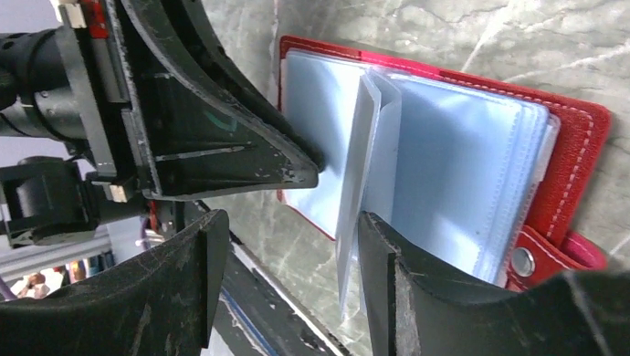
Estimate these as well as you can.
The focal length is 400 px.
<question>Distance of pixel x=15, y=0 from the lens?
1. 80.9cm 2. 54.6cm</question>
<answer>2</answer>
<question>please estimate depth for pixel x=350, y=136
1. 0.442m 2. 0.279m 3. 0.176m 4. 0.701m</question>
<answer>3</answer>
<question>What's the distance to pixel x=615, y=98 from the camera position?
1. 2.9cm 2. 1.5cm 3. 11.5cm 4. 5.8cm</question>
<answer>3</answer>
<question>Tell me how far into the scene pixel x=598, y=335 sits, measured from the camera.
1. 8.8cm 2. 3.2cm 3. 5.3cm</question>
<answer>2</answer>
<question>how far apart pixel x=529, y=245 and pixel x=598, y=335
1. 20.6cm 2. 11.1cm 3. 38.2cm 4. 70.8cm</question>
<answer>2</answer>
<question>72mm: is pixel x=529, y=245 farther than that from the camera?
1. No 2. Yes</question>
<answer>2</answer>
